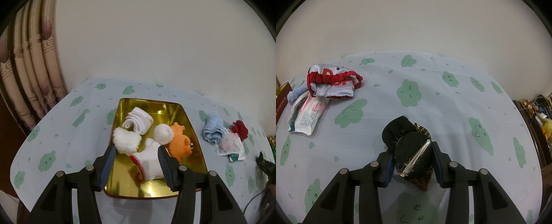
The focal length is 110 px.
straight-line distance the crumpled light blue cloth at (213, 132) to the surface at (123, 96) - 322 millimetres
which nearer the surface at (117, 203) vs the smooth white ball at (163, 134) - the surface at (117, 203)
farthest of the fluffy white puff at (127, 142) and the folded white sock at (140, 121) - the folded white sock
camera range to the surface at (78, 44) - 397 millimetres
